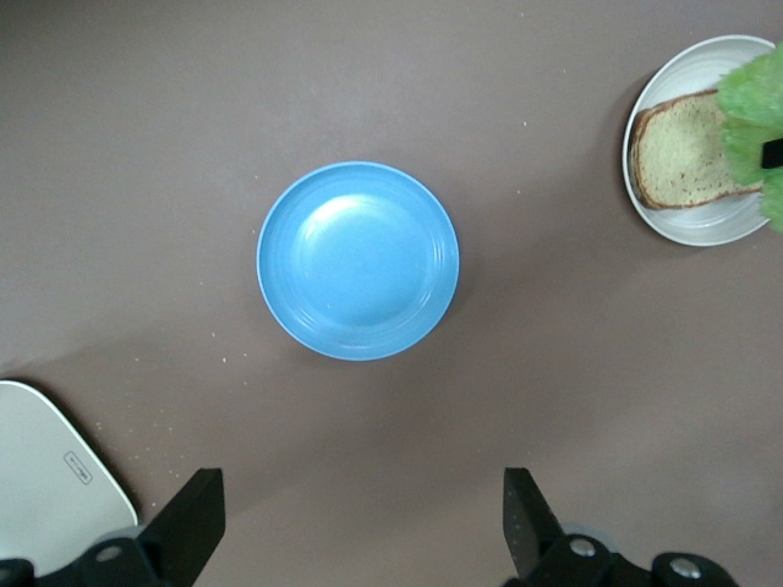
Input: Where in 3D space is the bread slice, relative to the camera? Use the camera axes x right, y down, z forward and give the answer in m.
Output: 0.285, -0.138, 0.474
